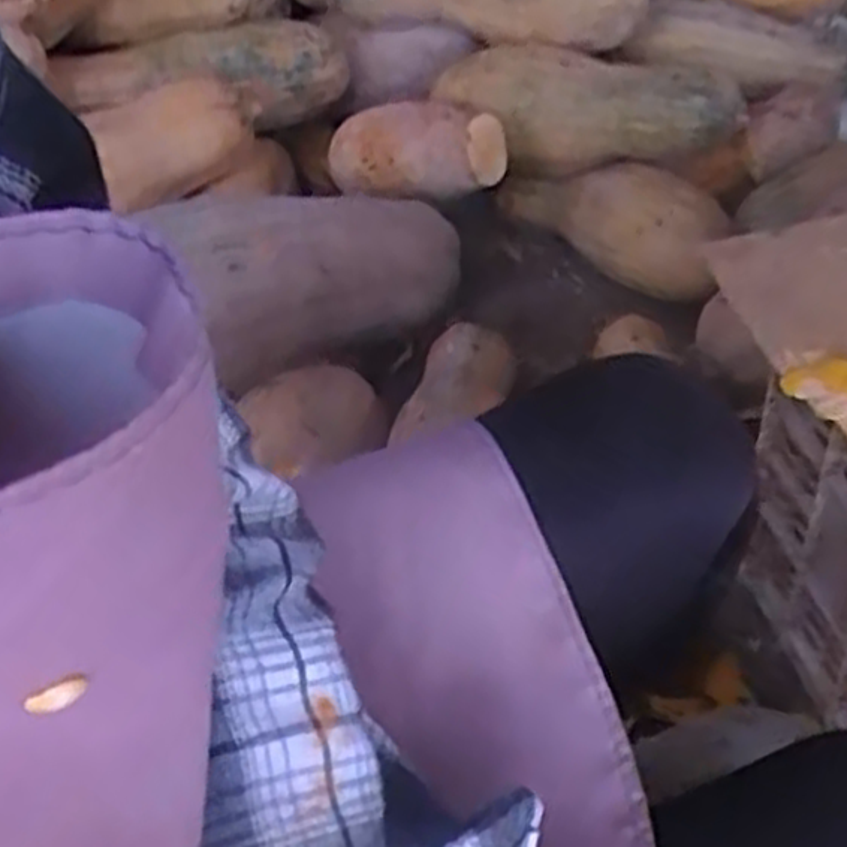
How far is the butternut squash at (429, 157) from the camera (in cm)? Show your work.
Opposite edges: (329, 142), (508, 158)
Physical span: about 17.8 cm
Span in the image = sqrt((508 - 329)^2 + (158 - 142)^2) = 180 px
Focal length: about 1100 px
Distance = focal length * physical span / span in the image = 1100 * 17.8 / 180 = 108.8 cm
